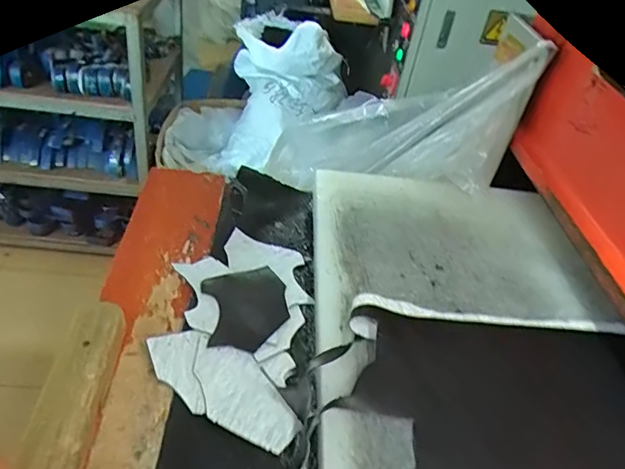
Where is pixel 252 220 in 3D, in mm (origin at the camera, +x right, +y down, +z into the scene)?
(-81, -19, 661)

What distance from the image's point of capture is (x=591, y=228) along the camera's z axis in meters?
0.61

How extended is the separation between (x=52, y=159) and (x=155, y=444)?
1.33m

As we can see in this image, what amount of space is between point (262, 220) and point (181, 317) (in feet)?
0.66

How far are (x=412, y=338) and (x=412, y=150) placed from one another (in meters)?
0.39

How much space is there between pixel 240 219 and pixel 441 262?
26.4 cm

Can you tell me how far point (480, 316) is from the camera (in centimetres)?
55.9

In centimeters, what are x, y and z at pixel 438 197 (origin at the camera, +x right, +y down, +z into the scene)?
(18.8, -5.4, 73.7)

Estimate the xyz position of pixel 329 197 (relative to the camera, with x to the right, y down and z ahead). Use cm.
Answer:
(2.4, -5.1, 68.3)

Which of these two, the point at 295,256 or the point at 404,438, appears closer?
the point at 404,438

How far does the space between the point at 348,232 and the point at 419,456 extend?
0.974 ft

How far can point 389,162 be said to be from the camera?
33.23 inches

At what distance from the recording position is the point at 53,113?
4.104ft

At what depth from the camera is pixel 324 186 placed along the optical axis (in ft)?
2.29

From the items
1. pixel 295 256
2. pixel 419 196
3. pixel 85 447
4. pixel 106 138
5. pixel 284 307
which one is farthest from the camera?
pixel 106 138

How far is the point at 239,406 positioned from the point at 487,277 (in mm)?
340

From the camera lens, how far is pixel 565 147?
0.68 m

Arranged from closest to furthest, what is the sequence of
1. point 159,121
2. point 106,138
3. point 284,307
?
point 284,307
point 106,138
point 159,121

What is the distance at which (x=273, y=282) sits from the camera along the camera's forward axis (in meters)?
0.61

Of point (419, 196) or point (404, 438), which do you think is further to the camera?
point (419, 196)

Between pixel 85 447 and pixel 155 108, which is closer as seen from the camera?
pixel 85 447

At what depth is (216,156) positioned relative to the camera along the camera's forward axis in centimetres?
160.6

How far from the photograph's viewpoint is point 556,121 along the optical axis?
70.5 centimetres
